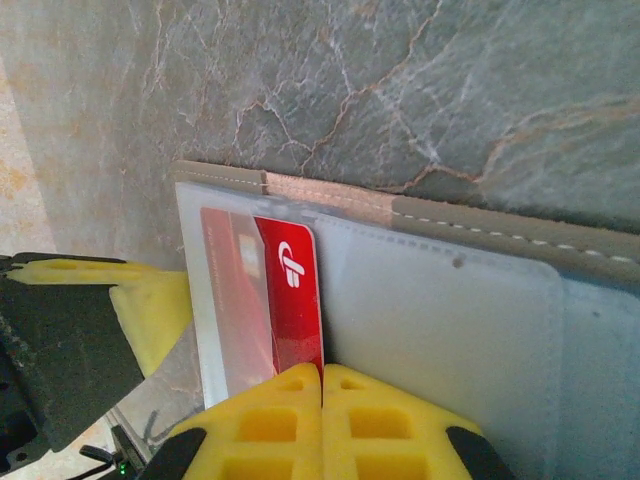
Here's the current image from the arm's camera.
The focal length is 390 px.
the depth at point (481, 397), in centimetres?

It's roughly 7 centimetres from the lens.

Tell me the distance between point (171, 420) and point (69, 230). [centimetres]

Somewhere around 27 centimetres.

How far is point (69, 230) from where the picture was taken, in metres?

Depth: 0.42 metres.

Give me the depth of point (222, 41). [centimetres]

It's 11 centimetres away.

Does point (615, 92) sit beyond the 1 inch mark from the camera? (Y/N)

Y

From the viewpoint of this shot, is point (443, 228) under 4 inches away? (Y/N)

Y

